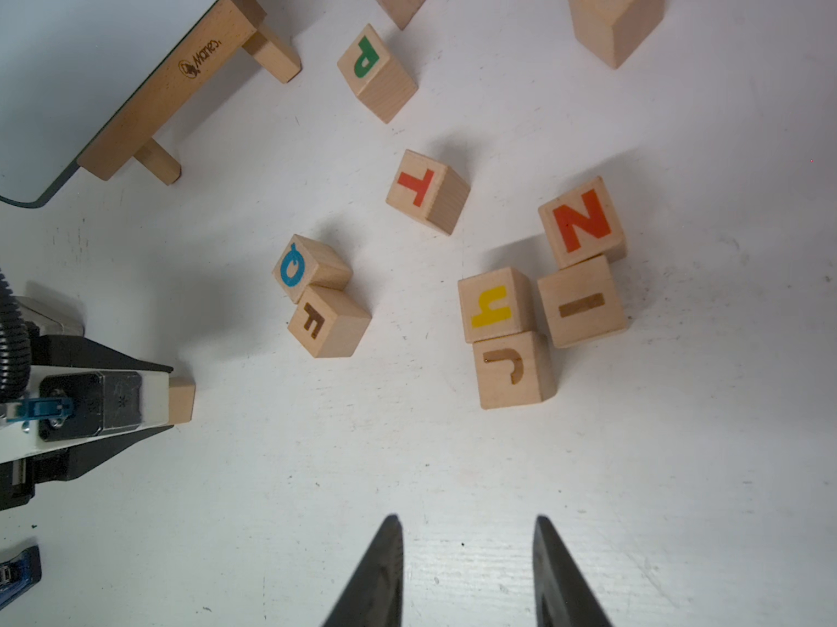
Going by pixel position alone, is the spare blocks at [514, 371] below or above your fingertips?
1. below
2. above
2.

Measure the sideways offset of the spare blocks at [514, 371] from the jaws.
2.0 cm right

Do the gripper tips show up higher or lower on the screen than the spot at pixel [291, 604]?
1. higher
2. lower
1.

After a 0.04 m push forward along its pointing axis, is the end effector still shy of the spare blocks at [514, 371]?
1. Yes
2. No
1.

